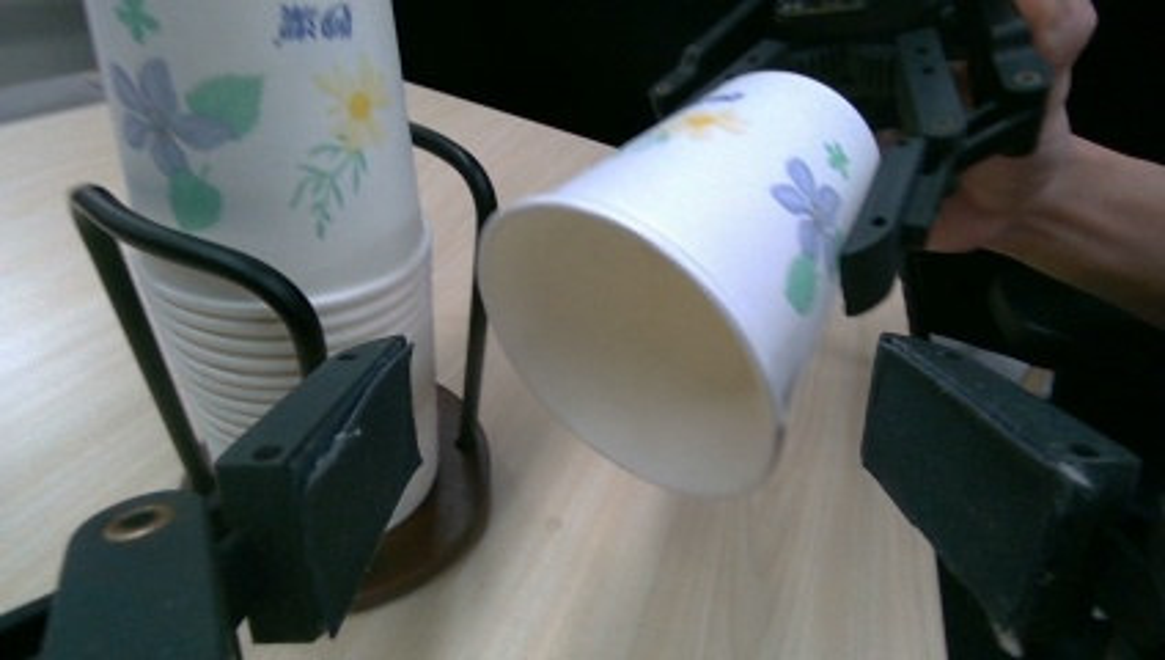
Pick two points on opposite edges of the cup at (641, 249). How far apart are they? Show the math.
True span ≈ 6.0 cm
Edge pixels: (511, 204), (825, 313)
Span in pixels = sqrt((825 - 511)^2 + (313 - 204)^2) = 332 px
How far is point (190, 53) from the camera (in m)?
0.106
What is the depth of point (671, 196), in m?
0.096
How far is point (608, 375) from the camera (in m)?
0.117
